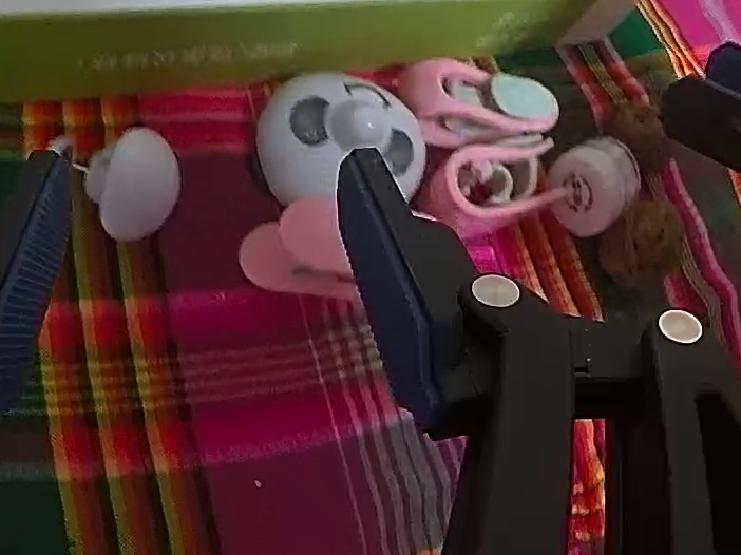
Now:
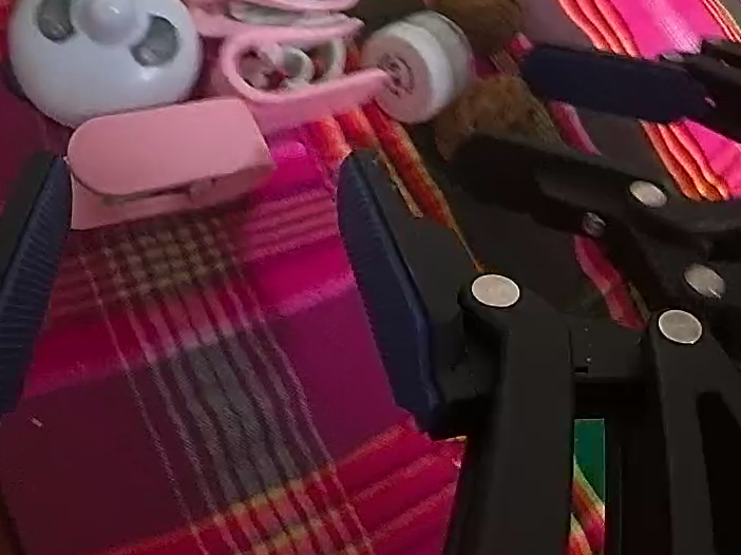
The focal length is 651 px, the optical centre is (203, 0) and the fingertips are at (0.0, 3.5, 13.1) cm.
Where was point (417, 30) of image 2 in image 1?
[598, 153]
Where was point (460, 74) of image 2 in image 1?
[629, 197]
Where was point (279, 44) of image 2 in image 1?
[489, 161]
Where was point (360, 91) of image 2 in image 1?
[544, 205]
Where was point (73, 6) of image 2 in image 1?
[326, 115]
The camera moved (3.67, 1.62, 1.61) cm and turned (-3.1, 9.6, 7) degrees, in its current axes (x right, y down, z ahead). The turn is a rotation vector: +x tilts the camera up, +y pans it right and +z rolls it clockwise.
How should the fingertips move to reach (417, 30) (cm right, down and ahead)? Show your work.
Same point in image 1: (598, 153)
Lens distortion: too large to triangulate
Depth: about 16.8 cm
Right of the camera: about 5.7 cm
Down from the camera: about 0.8 cm
Offset = (right, down, depth) - fingertips = (5.7, 0.8, 16.8) - (0.0, 3.5, 13.1) = (5.7, -2.7, 3.7) cm
Between the fingers? no
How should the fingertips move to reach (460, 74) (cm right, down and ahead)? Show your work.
Same point in image 1: (629, 197)
Lens distortion: too large to triangulate
Depth: about 16.6 cm
Right of the camera: about 7.0 cm
Down from the camera: about 2.0 cm
Offset = (right, down, depth) - fingertips = (7.0, 2.0, 16.6) - (0.0, 3.5, 13.1) = (7.0, -1.5, 3.5) cm
Between the fingers? no
